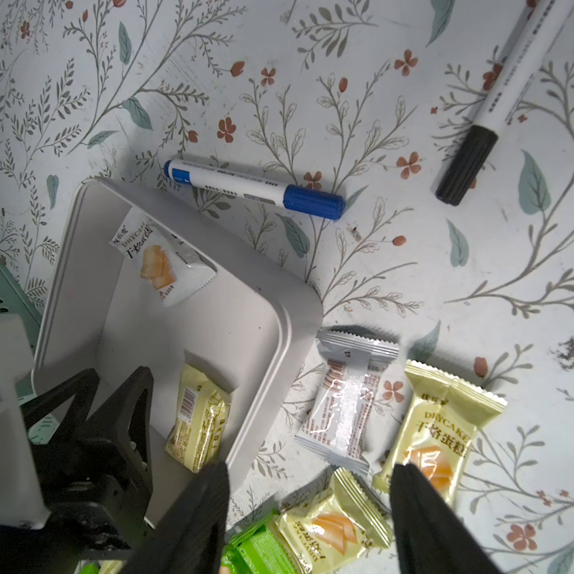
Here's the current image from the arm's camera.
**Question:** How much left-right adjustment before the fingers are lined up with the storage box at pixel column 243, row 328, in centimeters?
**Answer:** Left by 5.5 centimeters.

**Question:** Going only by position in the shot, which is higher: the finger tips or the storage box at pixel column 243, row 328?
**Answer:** The storage box at pixel column 243, row 328.

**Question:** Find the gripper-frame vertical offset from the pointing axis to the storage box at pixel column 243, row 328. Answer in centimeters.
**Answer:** Down by 5.0 centimeters.

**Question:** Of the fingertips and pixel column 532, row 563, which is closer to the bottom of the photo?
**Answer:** Pixel column 532, row 563.

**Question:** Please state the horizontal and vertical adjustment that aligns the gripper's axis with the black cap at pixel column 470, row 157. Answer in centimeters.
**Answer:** Right by 8.2 centimeters, up by 6.8 centimeters.

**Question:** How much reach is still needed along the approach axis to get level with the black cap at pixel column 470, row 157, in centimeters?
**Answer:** 12.5 centimeters.

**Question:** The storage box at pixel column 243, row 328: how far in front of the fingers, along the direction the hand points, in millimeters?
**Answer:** 152 millimeters.

